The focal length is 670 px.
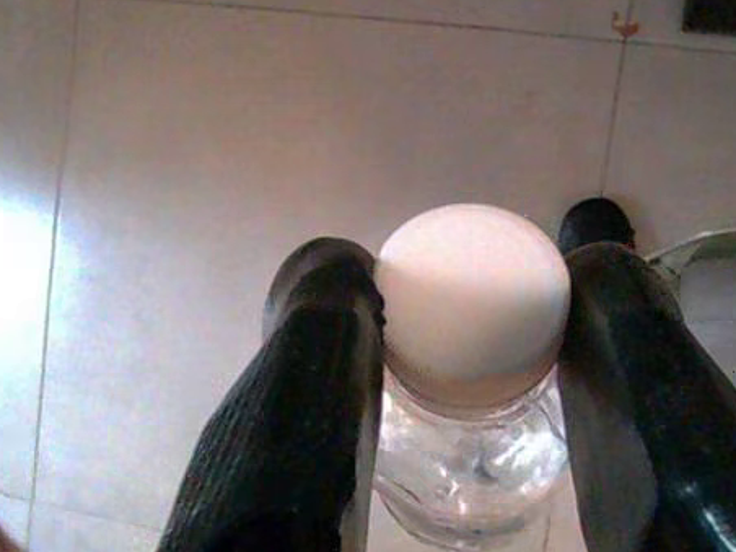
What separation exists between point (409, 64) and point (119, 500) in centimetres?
57.3

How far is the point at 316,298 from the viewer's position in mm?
81

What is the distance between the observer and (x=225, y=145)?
679mm

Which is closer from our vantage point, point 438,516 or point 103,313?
point 438,516

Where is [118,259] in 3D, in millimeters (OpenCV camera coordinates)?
(-268, -19, 734)

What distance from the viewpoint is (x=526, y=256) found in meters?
0.089

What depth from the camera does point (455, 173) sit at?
624 mm

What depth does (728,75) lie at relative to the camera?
1.817 feet

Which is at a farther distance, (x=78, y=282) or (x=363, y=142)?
(x=78, y=282)

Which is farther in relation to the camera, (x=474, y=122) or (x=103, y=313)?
(x=103, y=313)

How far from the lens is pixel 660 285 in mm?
82

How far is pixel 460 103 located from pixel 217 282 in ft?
1.018

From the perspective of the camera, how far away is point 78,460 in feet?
2.564

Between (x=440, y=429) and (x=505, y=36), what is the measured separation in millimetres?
562

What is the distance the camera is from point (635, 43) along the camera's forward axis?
57.1 cm

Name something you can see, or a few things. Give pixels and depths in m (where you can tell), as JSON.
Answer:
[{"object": "small clear bottle", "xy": [469, 463]}, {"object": "pale floor tiles", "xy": [258, 127], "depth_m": 0.666}, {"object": "rounded pale cap", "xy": [473, 295], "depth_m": 0.087}]

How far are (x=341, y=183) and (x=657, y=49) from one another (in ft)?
1.052

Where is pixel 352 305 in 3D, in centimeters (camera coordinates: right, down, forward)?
(-0.2, 0.3, 8.0)
